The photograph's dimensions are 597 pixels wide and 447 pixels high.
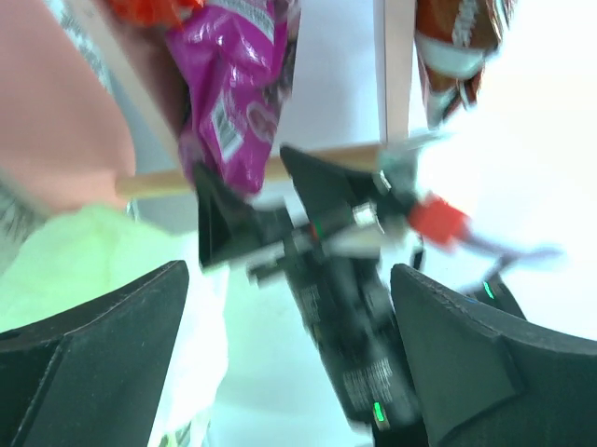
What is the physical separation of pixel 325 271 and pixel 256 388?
498 millimetres

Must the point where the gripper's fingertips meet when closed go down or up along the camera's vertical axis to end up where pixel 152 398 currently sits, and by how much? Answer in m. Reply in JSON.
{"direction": "down", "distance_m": 0.036}

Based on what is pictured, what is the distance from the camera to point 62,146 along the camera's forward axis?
14.51 inches

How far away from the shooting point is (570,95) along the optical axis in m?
0.427

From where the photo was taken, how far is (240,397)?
0.647m

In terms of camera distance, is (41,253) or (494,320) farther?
(41,253)

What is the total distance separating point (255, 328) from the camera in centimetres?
60.0

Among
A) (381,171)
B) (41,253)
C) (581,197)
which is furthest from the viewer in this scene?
(581,197)

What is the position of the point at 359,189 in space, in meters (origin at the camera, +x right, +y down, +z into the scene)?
(0.048, -0.026, 0.255)

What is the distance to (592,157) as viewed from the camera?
43.7cm

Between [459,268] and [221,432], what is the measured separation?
51.7 centimetres

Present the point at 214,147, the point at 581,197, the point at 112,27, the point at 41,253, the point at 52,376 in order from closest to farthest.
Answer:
the point at 52,376 < the point at 112,27 < the point at 214,147 < the point at 41,253 < the point at 581,197

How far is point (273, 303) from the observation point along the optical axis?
22.87 inches

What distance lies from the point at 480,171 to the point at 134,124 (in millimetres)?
487

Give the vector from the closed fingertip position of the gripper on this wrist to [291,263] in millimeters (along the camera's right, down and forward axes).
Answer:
(2, 4, 68)

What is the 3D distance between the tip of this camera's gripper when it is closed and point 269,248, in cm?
3.5

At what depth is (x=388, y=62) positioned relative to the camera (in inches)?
8.22

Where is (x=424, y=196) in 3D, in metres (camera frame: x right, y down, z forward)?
(0.055, -0.012, 0.151)

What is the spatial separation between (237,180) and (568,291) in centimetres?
47.4

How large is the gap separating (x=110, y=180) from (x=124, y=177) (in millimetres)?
21

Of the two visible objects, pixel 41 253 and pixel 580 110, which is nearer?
pixel 41 253

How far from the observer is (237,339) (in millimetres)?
612

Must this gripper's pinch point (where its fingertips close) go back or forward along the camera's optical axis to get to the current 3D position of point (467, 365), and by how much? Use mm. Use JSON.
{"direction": "back", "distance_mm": 65}

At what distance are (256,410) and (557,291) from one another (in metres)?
0.509

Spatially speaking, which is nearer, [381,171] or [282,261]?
[381,171]

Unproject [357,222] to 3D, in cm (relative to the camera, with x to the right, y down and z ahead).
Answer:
(3.5, -0.3, 19.5)

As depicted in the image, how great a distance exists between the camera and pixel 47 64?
1.170 ft
